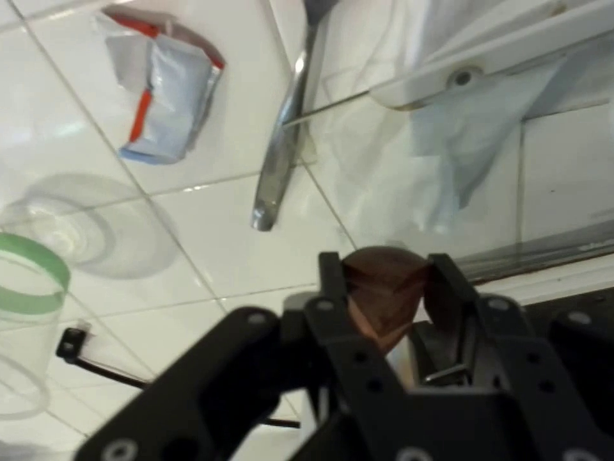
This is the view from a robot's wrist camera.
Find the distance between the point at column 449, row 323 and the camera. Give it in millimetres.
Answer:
Roughly 145 millimetres from the viewpoint.
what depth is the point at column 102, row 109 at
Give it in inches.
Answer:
I'd say 9.7 inches.
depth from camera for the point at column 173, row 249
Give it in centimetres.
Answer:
Somewhere near 32.8 centimetres.
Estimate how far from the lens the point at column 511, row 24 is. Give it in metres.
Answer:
Close to 0.189 metres.
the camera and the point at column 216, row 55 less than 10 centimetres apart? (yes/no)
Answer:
No.
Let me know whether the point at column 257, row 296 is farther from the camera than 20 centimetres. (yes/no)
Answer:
Yes.
